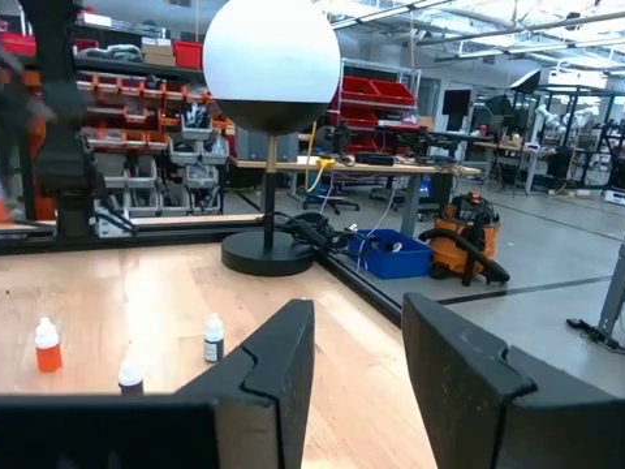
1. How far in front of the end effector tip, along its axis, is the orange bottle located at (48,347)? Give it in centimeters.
22.5 cm
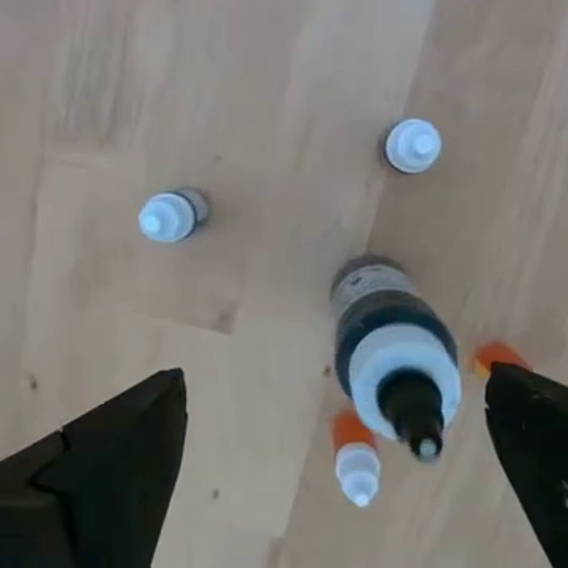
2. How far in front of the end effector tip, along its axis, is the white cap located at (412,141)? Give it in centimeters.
7.1 cm
